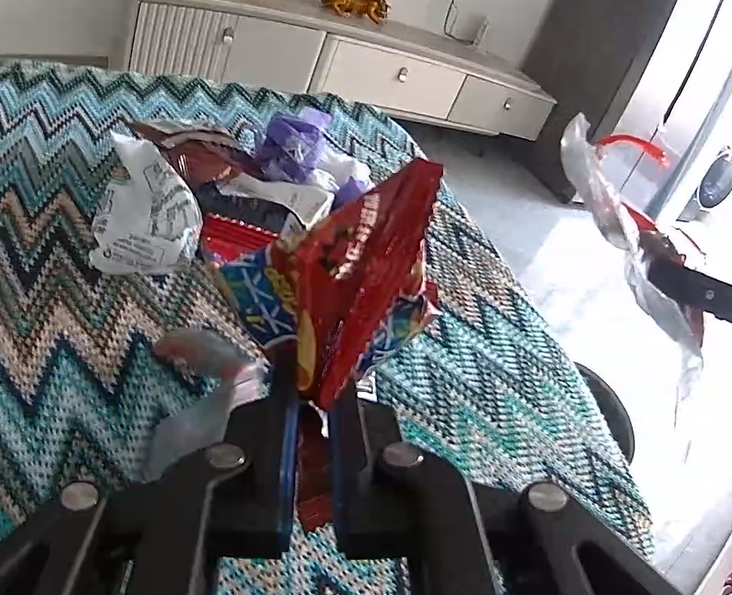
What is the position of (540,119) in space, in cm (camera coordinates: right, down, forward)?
(83.0, -79.3, 197.4)

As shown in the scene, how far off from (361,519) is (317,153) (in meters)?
0.310

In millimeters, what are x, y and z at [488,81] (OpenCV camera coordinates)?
(505, -832, 1687)

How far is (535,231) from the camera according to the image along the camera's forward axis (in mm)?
1676

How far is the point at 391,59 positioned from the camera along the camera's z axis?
1456 millimetres

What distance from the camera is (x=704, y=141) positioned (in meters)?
2.093

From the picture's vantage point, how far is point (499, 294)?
39.9cm

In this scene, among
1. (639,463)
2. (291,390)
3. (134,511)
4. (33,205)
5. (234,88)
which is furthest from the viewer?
(639,463)

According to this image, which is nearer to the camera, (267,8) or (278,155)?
(278,155)

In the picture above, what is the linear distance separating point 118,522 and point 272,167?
312 millimetres

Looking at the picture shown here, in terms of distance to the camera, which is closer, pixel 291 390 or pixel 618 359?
pixel 291 390

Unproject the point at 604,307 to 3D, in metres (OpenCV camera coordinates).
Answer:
(0.821, 0.055, 1.480)

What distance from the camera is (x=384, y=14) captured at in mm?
1459

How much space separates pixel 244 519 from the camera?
0.070m

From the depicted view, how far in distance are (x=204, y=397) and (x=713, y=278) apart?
27.3 centimetres

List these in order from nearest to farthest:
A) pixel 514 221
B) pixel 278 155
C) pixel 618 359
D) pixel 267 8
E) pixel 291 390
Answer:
1. pixel 291 390
2. pixel 278 155
3. pixel 267 8
4. pixel 618 359
5. pixel 514 221

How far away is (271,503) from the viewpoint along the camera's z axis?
7.4 centimetres

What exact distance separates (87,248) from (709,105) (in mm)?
2847

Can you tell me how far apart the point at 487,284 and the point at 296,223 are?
18.3 cm

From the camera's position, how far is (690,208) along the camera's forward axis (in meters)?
2.779

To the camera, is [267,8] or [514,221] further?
[514,221]

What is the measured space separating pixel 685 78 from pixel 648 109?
1.016 feet

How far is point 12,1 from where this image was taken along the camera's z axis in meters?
0.954
